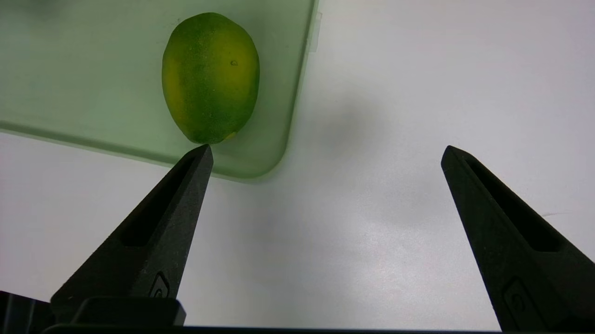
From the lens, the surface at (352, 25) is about 0.230 m away.
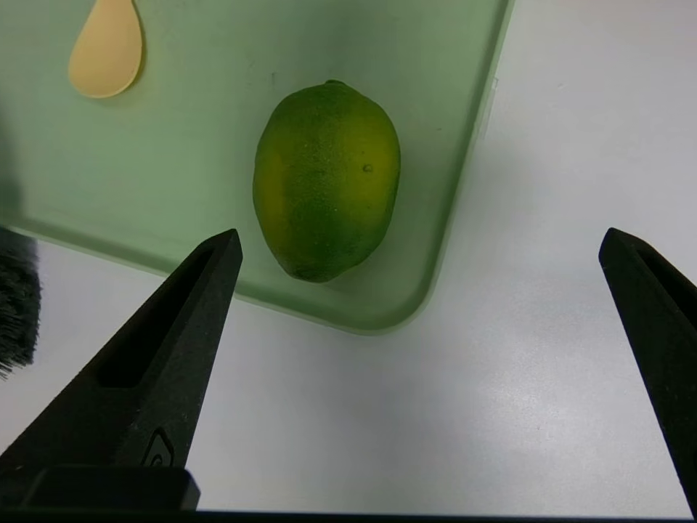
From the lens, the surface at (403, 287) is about 0.240 m away.
